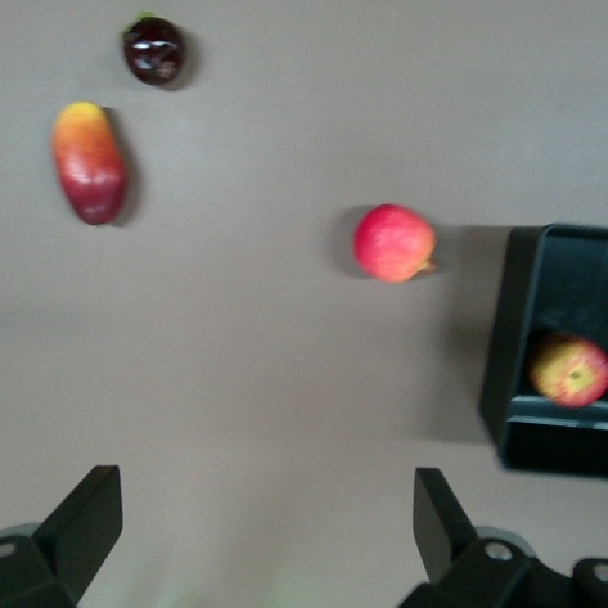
<question>Would shoving the apple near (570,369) leftward bring it closer to the middle of the picture?</question>
<answer>yes</answer>
<question>Viewing this photo the right way up, on which side of the apple does the pinkish-red round fruit near (395,241) appear: left or right?</question>
<answer>left</answer>
<question>Turn the image a quarter turn counterclockwise. Which of the pinkish-red round fruit near (395,241) or the apple would then be further right?</question>
<answer>the apple</answer>
